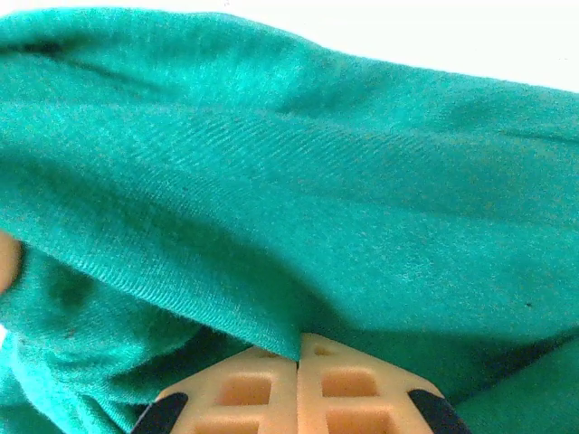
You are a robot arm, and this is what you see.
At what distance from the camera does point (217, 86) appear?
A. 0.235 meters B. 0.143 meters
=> B. 0.143 meters
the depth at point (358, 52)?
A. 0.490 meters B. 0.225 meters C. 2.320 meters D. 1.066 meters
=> B. 0.225 meters
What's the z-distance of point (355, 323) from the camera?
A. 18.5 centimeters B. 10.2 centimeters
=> B. 10.2 centimeters
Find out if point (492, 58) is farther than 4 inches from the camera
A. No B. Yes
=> B. Yes
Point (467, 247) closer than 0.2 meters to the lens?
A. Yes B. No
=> A. Yes
